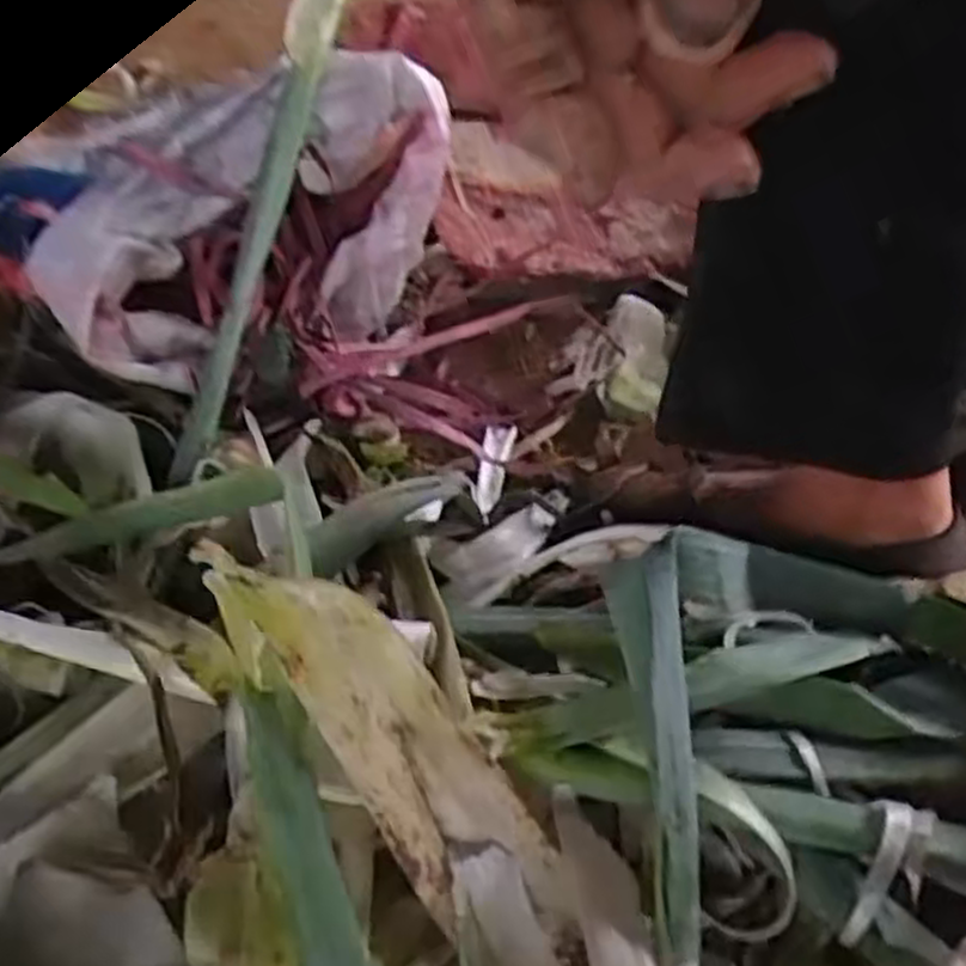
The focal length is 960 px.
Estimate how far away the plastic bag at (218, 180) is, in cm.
68.6
